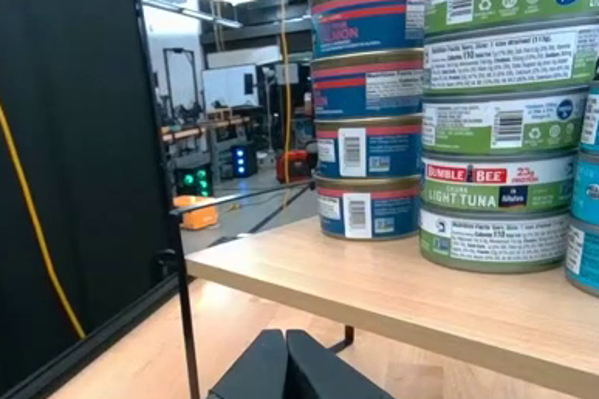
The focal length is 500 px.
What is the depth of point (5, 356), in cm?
184.0
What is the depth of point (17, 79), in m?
1.589
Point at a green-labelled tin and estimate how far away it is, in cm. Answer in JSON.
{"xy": [528, 57], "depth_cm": 24.1}
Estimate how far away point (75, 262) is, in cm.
186.4
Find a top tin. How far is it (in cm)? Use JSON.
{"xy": [366, 19], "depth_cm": 31.9}
